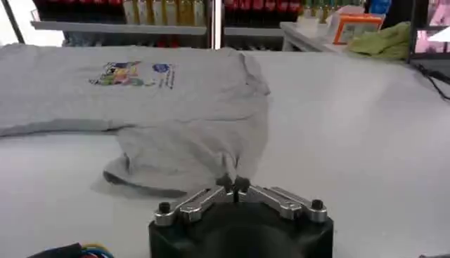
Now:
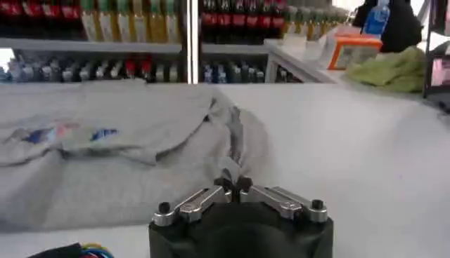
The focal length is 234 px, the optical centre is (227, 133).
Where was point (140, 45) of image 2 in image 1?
[170, 27]
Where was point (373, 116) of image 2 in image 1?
[357, 72]
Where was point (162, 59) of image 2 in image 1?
[188, 41]
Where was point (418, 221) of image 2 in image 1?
[361, 118]
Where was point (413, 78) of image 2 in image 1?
[402, 47]
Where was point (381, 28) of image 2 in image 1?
[385, 8]
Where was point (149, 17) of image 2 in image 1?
[179, 2]
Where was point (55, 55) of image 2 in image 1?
[98, 37]
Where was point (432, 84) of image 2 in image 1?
[416, 51]
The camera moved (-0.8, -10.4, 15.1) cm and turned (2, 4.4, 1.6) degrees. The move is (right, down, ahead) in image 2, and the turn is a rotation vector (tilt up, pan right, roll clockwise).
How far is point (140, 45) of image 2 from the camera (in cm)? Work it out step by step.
Match in image 1: (170, 27)
Lens distortion: small
Corrected for the turn = (170, 27) rotated by (-2, -4.4, -1.6) degrees = (149, 36)
Parallax in x = 149 - 140 = 9 px, too small to triangulate
Depth by eye ≈ 109.8 cm
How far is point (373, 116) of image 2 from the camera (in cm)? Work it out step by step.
Match in image 1: (357, 72)
Lens distortion: small
Corrected for the turn = (357, 72) rotated by (-2, -4.4, -1.6) degrees = (332, 80)
Parallax in x = 332 - 373 = -41 px
Pixels from centre = 332 - 227 = 105 px
Depth = (focal length · move right - pixels from centre · move ahead) / parallax = (234 · (-0.8) - 105 · 15.1) / (-41) = (-187.2 - 1585.5) / (-41) = -1772.7 / (-41) = 43.2 cm
